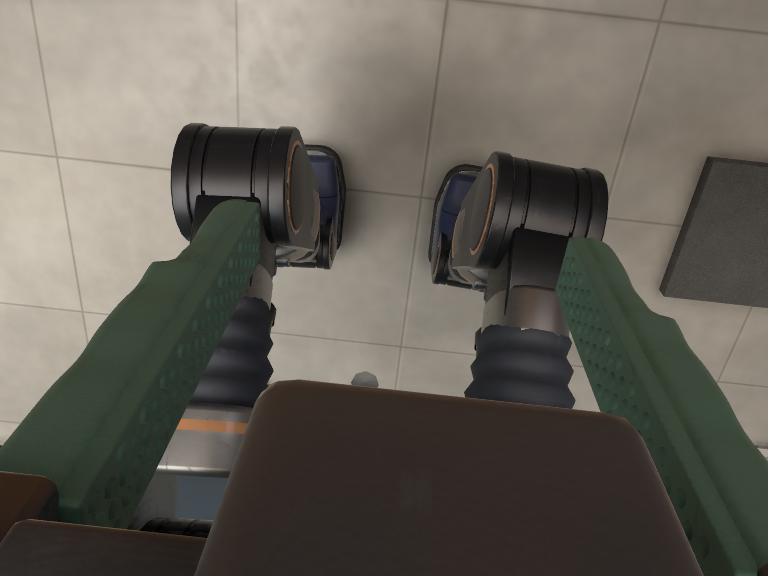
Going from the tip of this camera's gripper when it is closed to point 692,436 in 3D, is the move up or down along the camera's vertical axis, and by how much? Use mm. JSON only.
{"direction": "down", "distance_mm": 34}

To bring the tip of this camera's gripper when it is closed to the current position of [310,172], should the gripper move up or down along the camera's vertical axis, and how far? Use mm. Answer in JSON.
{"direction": "up", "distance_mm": 114}

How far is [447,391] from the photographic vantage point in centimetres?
122.4

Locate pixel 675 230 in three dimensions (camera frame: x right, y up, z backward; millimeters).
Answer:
(481, 95, -1035)

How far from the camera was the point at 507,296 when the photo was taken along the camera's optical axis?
539 millimetres

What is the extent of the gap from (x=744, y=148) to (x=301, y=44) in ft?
2.266

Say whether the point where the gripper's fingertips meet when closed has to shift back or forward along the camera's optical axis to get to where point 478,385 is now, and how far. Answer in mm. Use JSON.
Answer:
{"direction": "forward", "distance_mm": 359}

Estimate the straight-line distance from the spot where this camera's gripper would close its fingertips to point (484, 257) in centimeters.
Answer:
41.6

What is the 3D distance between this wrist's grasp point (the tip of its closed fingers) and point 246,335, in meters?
0.376

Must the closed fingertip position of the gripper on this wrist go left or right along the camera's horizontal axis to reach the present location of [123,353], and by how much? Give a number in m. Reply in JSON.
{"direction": "left", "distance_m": 0.050}

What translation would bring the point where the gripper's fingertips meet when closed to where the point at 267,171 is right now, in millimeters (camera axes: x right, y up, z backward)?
(-109, 91, -381)

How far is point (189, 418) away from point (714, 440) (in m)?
0.433

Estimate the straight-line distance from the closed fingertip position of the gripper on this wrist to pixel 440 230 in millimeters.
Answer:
816

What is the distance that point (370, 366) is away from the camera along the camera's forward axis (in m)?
1.204

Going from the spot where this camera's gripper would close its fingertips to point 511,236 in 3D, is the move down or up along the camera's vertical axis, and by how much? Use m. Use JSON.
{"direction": "up", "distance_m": 0.035}

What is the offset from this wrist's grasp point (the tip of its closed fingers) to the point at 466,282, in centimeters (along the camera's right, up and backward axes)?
(11.1, -0.3, -73.0)

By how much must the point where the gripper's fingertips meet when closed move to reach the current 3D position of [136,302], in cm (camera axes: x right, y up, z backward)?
(-5.3, -1.3, 5.2)

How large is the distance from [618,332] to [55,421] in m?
0.100

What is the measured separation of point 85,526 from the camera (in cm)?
6.2

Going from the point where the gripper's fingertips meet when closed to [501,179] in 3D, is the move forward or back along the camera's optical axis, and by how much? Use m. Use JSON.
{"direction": "forward", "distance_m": 0.385}
